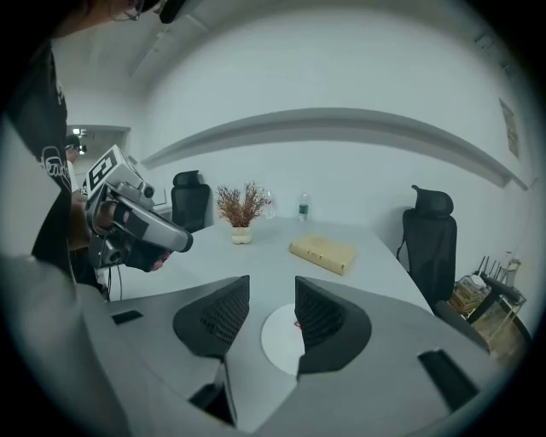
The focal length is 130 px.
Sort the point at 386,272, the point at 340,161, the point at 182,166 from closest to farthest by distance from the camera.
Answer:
the point at 386,272
the point at 340,161
the point at 182,166

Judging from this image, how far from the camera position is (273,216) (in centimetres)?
100.3

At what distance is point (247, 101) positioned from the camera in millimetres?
729

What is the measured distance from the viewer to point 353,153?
0.718 metres

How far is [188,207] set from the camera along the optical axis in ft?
3.919

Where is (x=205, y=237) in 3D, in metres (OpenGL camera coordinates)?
(-0.351, -0.110, -0.616)

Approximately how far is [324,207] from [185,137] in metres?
1.423

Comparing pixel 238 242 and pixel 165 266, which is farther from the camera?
pixel 238 242

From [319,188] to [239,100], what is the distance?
88.2 centimetres

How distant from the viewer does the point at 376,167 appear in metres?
0.685

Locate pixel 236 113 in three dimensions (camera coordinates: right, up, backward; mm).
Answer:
(-267, 751, -781)

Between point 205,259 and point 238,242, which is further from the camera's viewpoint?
point 238,242

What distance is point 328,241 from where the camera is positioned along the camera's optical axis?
0.487 m

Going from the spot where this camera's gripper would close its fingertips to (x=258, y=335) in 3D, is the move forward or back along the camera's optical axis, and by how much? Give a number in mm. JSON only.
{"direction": "forward", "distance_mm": 87}

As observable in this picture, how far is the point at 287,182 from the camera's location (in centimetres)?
92.5

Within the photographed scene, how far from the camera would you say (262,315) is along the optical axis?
24.0cm

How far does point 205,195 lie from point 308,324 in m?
1.334

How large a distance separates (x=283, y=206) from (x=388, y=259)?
740mm

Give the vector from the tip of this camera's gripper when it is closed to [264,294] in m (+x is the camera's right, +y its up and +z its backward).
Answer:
(-0.014, -0.146, -0.195)

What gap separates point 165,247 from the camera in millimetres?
119

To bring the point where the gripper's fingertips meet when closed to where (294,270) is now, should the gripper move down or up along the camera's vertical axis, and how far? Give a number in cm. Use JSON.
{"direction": "down", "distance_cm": 12.1}

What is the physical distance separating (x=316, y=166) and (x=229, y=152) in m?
0.738

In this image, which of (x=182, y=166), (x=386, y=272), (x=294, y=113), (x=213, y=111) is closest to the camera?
(x=386, y=272)

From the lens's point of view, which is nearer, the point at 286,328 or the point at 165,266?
the point at 286,328

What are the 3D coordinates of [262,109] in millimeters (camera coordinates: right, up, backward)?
(-72, 710, -713)

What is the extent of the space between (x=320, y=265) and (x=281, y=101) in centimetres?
93.7

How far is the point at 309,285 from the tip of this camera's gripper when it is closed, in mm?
41
